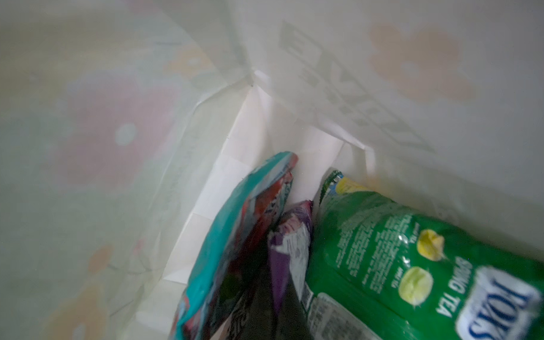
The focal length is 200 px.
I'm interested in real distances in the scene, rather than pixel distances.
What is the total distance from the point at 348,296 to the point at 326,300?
1.3 centimetres

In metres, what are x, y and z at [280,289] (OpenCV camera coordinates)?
(0.003, 0.042, 0.076)

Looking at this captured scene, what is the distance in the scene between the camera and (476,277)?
83 mm

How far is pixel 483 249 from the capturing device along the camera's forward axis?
0.088 m

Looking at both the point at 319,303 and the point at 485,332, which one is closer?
the point at 485,332

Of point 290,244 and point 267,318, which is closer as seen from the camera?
point 267,318

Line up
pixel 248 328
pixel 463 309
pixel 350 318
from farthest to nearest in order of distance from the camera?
pixel 350 318 → pixel 463 309 → pixel 248 328

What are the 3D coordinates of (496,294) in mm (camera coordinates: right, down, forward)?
(89, 46, 79)

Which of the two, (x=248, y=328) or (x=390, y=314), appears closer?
(x=248, y=328)

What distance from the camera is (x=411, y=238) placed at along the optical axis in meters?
0.099

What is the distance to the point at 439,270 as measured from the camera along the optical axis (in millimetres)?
91

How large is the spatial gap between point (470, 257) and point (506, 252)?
0.051 ft

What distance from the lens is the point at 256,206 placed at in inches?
3.76

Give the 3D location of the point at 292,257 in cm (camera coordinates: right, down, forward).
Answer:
(1.0, 4.0, 9.9)

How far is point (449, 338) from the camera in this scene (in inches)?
3.33

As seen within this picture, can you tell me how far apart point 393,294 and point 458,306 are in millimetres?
24

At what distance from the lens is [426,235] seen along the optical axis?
97 mm

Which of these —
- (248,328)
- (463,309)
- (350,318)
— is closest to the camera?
(248,328)

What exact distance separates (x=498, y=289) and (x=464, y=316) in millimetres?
17

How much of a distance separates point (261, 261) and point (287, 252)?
0.020 m

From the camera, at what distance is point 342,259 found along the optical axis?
11.4 centimetres

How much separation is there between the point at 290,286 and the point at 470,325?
0.247ft

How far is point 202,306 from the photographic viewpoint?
0.072 metres
